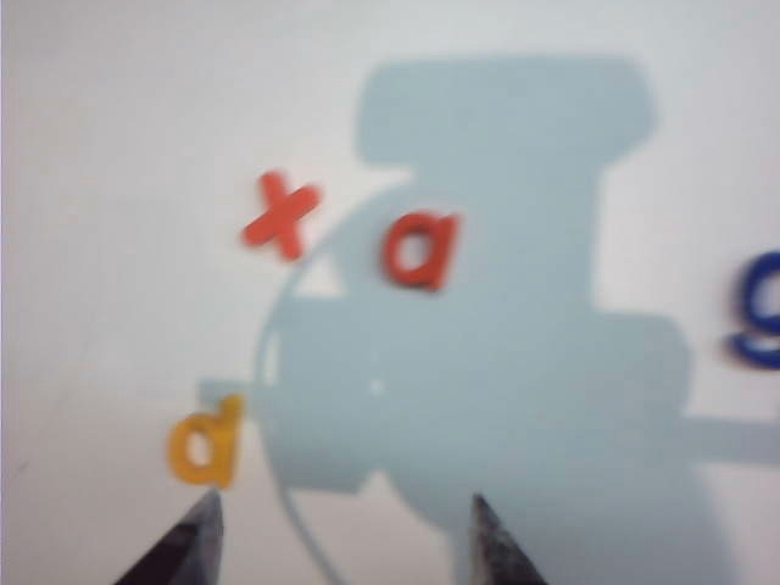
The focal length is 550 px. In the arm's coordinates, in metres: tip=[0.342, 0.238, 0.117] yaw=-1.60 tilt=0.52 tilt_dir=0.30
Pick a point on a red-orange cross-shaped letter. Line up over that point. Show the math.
Red-orange cross-shaped letter: pixel (277, 224)
Going straight down, the gripper lands at: (419, 393)
Gap right in the picture ≈ -0.045 m
Gap up in the picture ≈ 0.053 m
Picture right, in the arm's axes = (cos(yaw), sin(yaw)) = (cos(-1.60), sin(-1.60)) = (-0.029, -1.000)
Picture up, in the arm's axes = (-sin(yaw), cos(yaw)) = (1.000, -0.029)
Move = gap right × picture right + gap up × picture up = -0.045 × (-0.029, -1.000) + 0.053 × (1.000, -0.029) = (0.054, 0.043) m
New position = tip + move = (0.342, 0.238) + (0.054, 0.043) = (0.396, 0.281) m
Length of the move = √(0.054² + 0.043²) = 0.069 m
Lined up already (within 0.02 m)? 0.069 ≥ 0.02, so no
